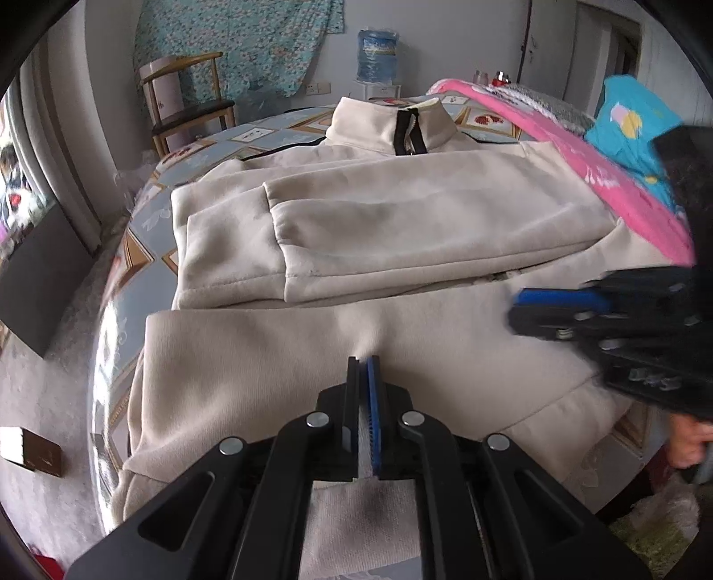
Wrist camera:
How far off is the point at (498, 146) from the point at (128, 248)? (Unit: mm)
~495 mm
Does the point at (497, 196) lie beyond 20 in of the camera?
nope
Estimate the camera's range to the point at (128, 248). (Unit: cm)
Roughly 20.1 cm.
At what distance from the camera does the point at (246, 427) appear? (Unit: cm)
9.5 cm from the camera.
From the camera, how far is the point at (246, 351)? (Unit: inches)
About 4.6 in from the camera.
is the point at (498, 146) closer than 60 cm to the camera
yep
